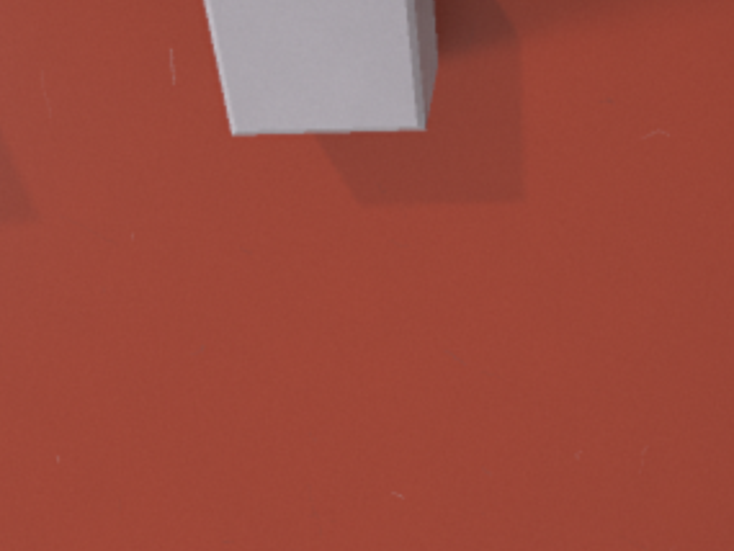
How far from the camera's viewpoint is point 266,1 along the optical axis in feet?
0.627

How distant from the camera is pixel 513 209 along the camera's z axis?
24.7 centimetres

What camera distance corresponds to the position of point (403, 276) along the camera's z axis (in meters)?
0.261

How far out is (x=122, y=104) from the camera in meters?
0.247

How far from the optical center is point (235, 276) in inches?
10.53

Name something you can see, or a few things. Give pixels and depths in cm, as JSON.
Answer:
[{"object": "cube", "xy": [320, 6], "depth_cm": 19.0}]

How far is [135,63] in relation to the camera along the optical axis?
24.1cm

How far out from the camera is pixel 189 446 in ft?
0.984

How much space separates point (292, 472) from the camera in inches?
11.83
